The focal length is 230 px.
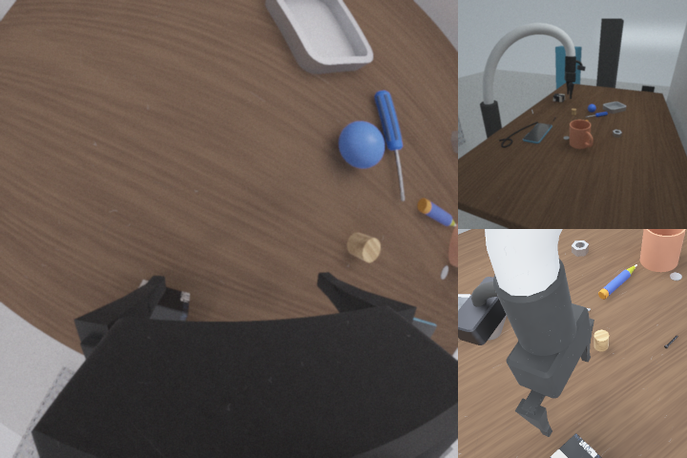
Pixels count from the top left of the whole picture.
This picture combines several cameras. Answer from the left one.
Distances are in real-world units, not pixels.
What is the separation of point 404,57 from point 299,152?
9.23 inches

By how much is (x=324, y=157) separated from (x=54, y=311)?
0.315 m

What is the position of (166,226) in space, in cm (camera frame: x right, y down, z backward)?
(-5.1, -0.2, -18.5)

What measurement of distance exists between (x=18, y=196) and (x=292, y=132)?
10.69 inches

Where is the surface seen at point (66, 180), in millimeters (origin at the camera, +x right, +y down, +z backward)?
(-144, -43, -165)

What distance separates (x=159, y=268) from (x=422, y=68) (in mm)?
426

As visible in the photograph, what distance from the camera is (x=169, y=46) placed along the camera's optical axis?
15.4 centimetres

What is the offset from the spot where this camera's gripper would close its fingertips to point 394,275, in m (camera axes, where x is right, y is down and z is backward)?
(0.197, 0.023, -0.081)

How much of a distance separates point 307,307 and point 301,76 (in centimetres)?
22.8

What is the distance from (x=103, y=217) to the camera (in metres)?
0.176

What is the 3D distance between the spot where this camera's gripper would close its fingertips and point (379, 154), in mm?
152

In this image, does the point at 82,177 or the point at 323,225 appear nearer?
the point at 82,177

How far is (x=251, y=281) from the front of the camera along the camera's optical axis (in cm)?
20.4

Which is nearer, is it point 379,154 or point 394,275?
point 379,154

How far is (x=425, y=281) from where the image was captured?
24.4cm

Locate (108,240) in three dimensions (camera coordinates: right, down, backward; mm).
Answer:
(-105, 10, -180)

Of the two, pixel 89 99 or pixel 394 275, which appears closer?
pixel 89 99

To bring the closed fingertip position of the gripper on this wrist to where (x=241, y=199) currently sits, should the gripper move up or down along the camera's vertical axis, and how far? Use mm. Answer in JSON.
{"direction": "up", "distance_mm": 61}

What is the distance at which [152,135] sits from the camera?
6.67 inches

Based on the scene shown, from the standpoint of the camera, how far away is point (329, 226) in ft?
0.669

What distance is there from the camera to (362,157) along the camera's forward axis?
0.160 meters

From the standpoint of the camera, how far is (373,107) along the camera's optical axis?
0.187 meters

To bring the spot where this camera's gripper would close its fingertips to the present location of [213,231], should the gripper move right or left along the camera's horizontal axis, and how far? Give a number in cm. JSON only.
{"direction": "left", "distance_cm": 2.3}

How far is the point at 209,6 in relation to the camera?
0.148 m

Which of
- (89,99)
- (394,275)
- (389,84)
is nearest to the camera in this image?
(89,99)

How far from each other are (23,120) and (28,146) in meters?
0.031

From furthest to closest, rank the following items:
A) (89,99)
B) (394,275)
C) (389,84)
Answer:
(394,275)
(389,84)
(89,99)
